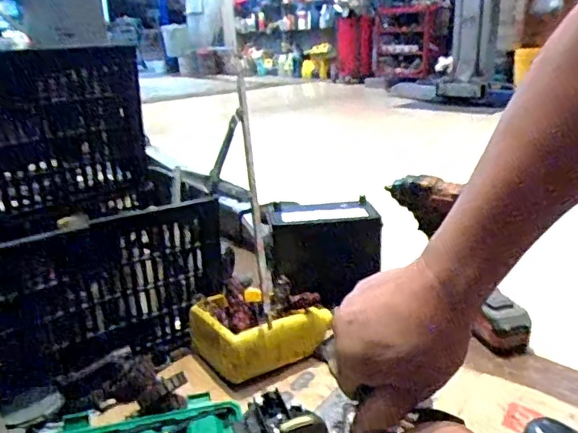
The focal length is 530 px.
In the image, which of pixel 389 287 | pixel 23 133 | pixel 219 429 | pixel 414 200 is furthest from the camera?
pixel 414 200

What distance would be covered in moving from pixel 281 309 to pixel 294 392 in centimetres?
14.4

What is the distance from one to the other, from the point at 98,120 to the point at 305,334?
0.539 m

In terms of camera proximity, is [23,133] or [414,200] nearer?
[23,133]

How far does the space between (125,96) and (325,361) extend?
0.622m

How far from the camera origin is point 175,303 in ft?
3.387

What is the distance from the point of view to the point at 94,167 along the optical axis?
3.286 ft

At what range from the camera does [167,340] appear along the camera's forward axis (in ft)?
3.321

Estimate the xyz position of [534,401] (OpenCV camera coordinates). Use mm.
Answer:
(385, 290, 825)

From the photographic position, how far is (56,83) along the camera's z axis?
0.880 metres

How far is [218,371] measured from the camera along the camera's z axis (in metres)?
0.889

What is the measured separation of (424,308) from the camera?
1.039 feet

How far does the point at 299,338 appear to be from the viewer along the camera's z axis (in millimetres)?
925

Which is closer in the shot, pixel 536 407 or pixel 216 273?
pixel 536 407

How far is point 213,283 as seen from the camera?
108.7 cm

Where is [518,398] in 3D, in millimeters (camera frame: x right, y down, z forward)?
(362, 287, 833)

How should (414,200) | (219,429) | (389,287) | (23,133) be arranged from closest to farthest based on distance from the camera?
(389,287), (219,429), (23,133), (414,200)

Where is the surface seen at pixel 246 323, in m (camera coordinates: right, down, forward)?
(-0.073, 0.184, 0.910)

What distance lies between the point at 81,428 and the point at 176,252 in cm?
35.6

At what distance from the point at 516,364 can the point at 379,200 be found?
407 millimetres

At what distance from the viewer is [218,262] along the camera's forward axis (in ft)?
3.586

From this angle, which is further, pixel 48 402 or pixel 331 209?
pixel 331 209

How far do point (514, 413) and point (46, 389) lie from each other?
73.3cm
